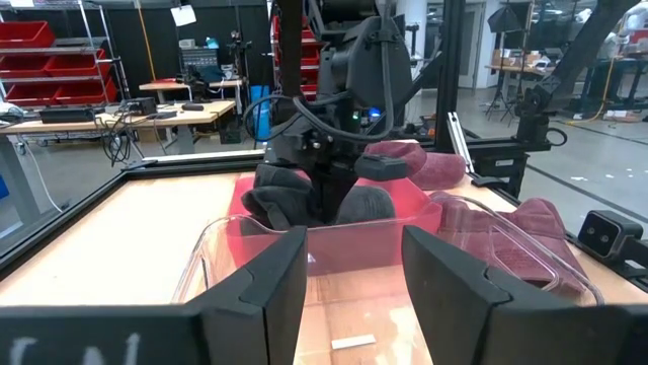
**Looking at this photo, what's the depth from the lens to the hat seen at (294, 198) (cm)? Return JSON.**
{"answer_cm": 37.8}

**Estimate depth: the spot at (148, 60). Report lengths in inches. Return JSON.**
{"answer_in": 151.3}

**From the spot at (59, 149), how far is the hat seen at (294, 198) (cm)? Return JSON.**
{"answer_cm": 481.8}

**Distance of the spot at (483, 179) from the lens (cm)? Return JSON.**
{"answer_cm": 63.6}

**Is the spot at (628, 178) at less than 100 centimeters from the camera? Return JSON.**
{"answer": false}

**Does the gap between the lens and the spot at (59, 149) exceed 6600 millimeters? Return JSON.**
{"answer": false}

